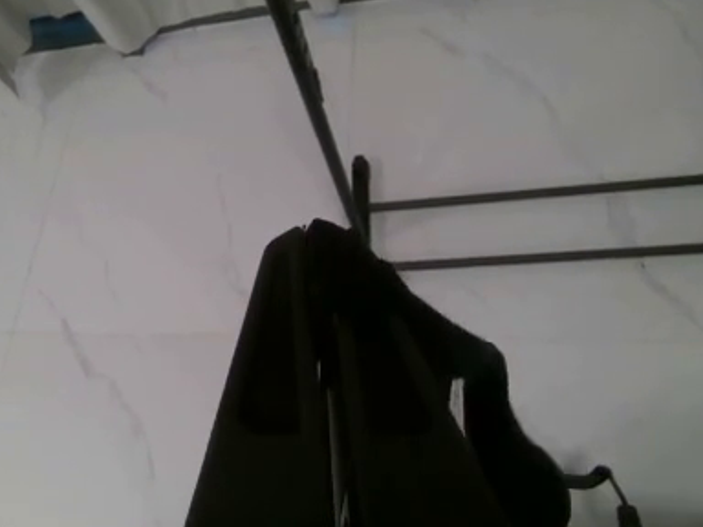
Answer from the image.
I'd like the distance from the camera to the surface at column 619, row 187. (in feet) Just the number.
4.1
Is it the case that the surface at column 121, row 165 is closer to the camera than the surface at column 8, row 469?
No
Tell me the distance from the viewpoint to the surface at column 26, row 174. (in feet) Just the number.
4.9
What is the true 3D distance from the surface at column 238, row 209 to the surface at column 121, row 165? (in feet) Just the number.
1.2
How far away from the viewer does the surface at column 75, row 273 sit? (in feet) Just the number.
4.5
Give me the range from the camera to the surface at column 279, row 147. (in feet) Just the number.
4.7
